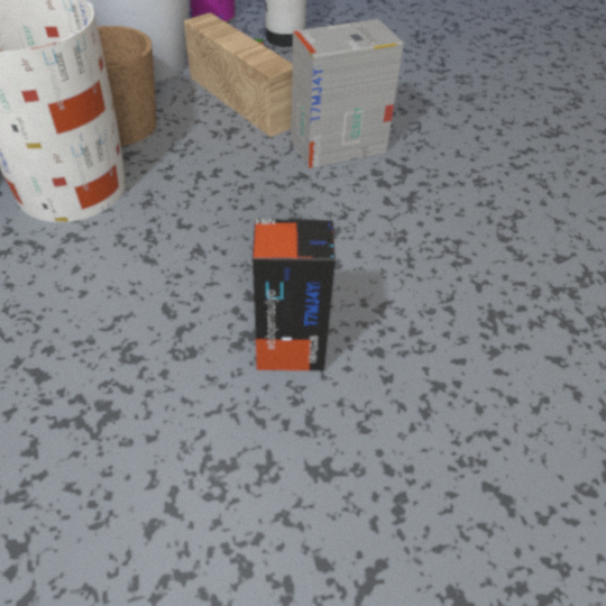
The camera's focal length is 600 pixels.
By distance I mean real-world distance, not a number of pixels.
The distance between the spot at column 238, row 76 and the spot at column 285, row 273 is 30.4 cm.
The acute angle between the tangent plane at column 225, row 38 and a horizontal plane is 1°.
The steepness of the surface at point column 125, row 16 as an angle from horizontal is 88°.
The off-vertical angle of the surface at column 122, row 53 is 5°.
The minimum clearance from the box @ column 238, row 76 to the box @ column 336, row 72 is 1.6 cm.
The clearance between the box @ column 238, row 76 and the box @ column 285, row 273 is 22.9 cm.
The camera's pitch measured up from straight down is 42°.
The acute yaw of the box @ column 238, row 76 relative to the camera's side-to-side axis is 51°.
